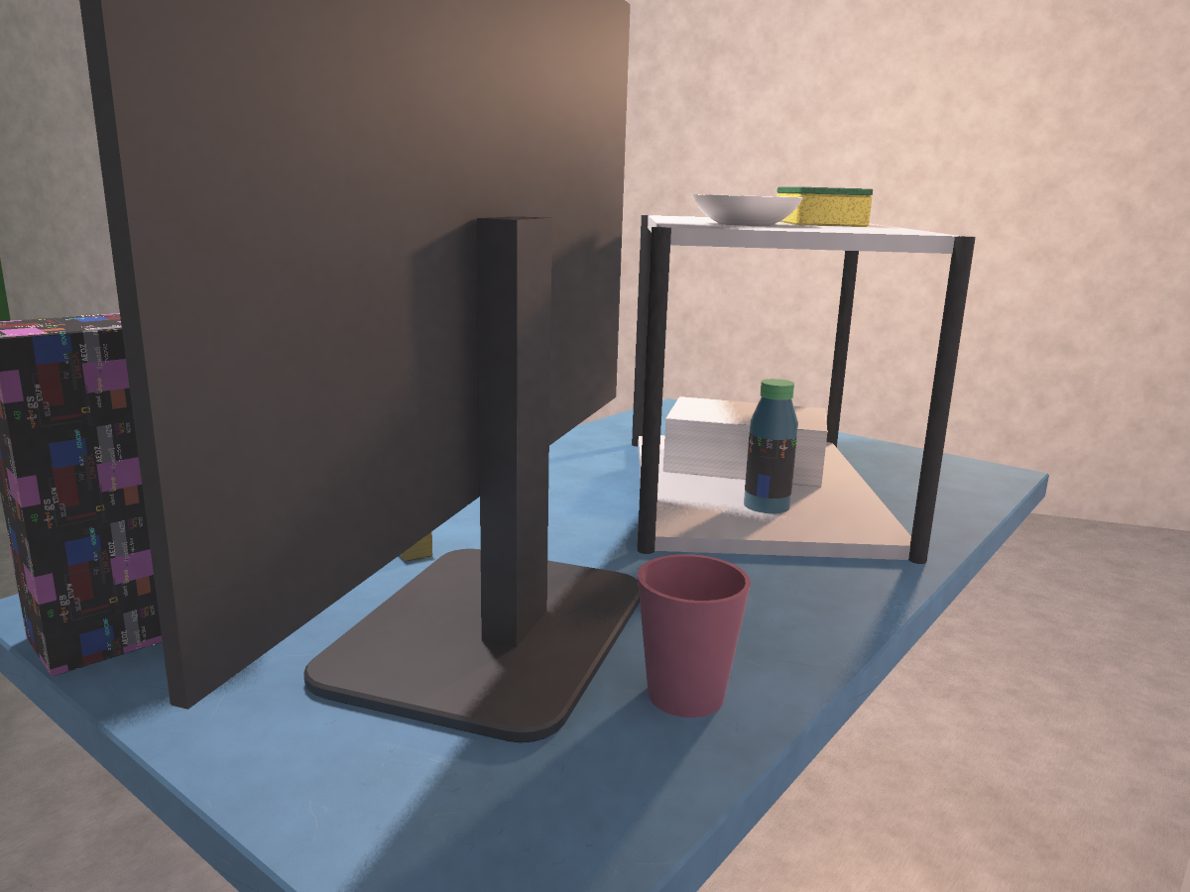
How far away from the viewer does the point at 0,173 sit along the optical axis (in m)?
3.655

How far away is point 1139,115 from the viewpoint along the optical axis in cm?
250.1

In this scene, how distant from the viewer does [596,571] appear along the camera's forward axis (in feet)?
2.224

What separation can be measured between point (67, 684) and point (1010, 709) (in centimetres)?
175.1

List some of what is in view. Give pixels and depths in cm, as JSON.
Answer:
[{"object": "monitor", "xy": [368, 330], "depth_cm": 40.3}, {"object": "cup", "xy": [690, 629], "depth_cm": 48.5}]

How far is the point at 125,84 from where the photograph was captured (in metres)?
0.262

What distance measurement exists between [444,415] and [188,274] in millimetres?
204

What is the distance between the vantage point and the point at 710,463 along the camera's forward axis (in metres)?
0.898

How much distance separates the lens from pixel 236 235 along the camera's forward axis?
31.4 cm

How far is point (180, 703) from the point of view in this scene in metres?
0.318

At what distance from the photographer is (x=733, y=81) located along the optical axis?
2774mm

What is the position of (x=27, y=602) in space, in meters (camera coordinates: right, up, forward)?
(-0.359, -0.099, 0.546)

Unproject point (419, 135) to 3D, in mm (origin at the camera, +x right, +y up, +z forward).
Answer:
(-86, 154, 426)

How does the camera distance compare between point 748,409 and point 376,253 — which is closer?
point 376,253

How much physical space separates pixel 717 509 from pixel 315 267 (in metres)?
0.521

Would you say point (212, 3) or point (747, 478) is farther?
point (747, 478)

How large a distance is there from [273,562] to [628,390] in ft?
9.243
